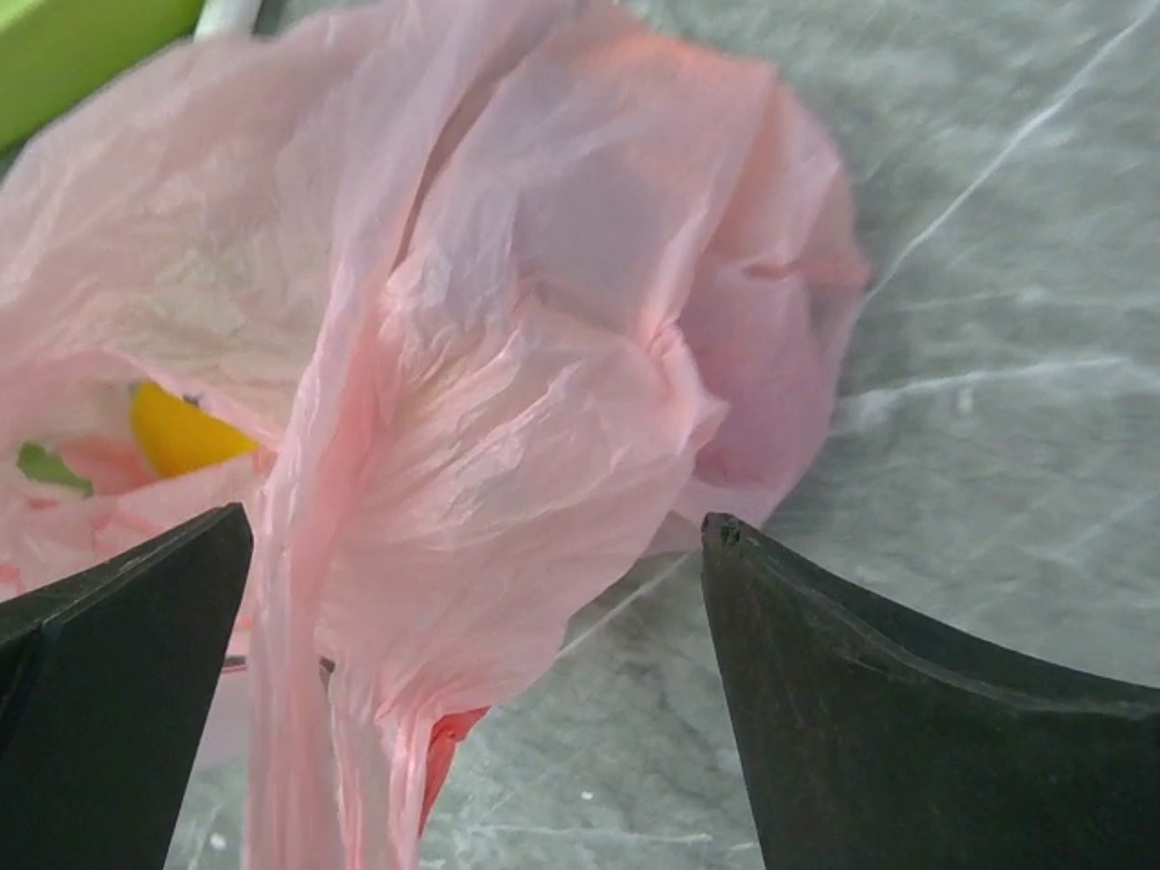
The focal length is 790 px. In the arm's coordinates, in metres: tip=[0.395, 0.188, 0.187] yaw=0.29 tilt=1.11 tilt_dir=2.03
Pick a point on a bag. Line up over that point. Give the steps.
Bag: pixel (495, 363)
Going straight down, the gripper lands at: (562, 551)
Gap right in the image ~ -0.012 m
Gap up in the image ~ 0.048 m
Image right, in the arm's axes = (cos(yaw), sin(yaw)) = (cos(0.29), sin(0.29)) = (0.958, 0.286)
Image up, in the arm's axes = (-sin(yaw), cos(yaw)) = (-0.286, 0.958)
Move = gap right * image right + gap up * image up = -0.012 * (0.958, 0.286) + 0.048 * (-0.286, 0.958) = (-0.025, 0.043) m
Target = tip + move = (0.395, 0.188) + (-0.025, 0.043) = (0.370, 0.231) m
Distance to move = sqrt((-0.025)**2 + 0.043**2) = 0.050 m
Lined up to begin with (within 0.02 m)? 0.050 >= 0.02, so no
